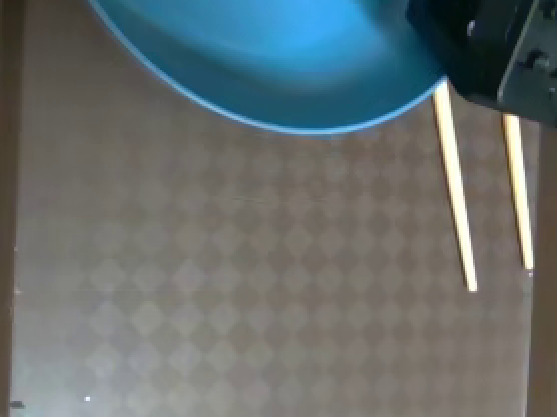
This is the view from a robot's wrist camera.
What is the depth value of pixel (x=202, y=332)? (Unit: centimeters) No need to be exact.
28 cm.
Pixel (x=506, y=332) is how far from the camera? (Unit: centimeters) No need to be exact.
36 cm.
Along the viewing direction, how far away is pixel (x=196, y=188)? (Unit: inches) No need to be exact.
11 in.
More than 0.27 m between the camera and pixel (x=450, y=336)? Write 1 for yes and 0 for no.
1
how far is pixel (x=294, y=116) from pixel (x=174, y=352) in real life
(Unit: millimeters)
112 mm.
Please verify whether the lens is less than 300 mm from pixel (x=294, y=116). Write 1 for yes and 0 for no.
1
